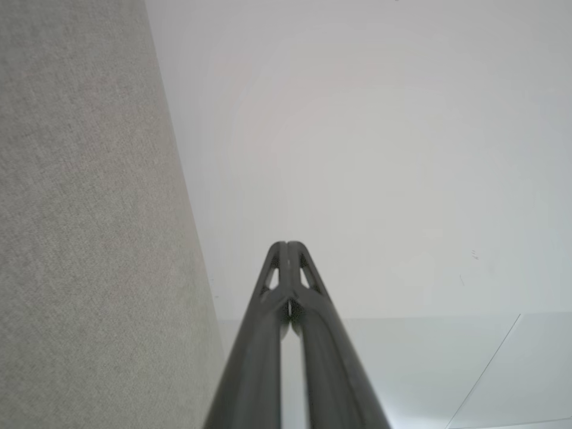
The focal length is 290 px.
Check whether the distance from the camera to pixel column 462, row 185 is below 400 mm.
No

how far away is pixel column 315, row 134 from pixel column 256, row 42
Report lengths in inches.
Around 7.2 in

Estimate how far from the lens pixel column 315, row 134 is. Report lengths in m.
Around 0.533 m

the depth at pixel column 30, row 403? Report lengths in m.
Around 0.145 m

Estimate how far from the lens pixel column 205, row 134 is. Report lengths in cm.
Around 54.9 cm

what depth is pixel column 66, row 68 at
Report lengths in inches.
Around 6.8 in

